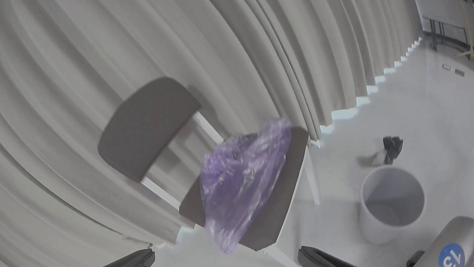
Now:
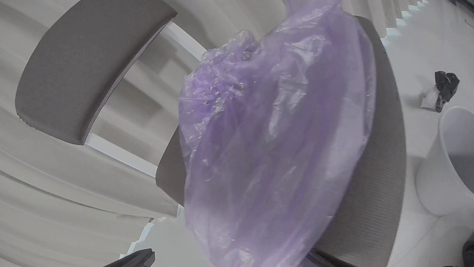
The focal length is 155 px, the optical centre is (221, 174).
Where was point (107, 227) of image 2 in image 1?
[110, 246]
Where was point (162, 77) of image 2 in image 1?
[185, 144]
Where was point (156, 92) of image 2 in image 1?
[179, 150]
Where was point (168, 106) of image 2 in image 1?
[187, 163]
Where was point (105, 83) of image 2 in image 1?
[159, 150]
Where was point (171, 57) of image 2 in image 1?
[193, 131]
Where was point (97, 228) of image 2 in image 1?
[101, 245]
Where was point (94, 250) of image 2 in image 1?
[90, 265]
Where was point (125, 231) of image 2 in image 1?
[125, 253]
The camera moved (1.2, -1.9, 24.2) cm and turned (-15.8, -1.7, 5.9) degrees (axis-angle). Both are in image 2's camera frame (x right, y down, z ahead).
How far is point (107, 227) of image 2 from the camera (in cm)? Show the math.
In image 1: (110, 246)
Lens distortion: too large to triangulate
Depth: about 93.9 cm
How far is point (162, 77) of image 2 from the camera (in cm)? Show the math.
In image 1: (185, 144)
Lens distortion: too large to triangulate
Depth: about 41.4 cm
